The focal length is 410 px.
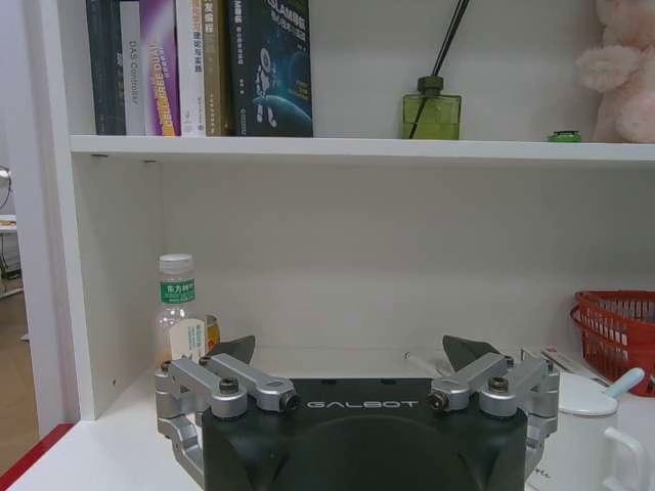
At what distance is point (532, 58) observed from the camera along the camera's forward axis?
62.7cm

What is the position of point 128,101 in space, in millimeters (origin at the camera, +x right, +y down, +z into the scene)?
(-248, -188, 492)

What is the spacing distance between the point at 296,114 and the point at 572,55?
44.2 centimetres

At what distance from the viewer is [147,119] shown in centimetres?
48.6

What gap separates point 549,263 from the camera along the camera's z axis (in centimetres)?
68.3

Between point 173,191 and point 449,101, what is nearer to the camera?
point 449,101

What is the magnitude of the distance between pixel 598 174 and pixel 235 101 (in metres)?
0.587

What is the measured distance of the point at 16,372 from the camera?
2098 millimetres

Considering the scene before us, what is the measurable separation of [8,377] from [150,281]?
2.056 metres

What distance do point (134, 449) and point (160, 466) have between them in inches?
1.89

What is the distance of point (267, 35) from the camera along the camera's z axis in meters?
0.503

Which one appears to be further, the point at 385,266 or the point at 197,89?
the point at 385,266

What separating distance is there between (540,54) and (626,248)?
35.5cm

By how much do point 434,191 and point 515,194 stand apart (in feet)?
0.444

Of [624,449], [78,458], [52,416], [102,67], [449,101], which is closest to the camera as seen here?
[624,449]

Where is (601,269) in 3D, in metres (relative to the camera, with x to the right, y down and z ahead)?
(0.470, 0.028, 0.685)

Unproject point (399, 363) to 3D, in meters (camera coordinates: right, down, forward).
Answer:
(0.115, 0.180, 0.650)

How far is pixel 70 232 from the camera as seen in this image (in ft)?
1.389

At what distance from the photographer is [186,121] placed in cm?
48.0

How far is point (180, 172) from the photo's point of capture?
2.149ft

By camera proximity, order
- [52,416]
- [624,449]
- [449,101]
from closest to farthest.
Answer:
[624,449], [449,101], [52,416]

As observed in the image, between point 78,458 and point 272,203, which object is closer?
point 78,458

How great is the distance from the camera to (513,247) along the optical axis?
0.677 m
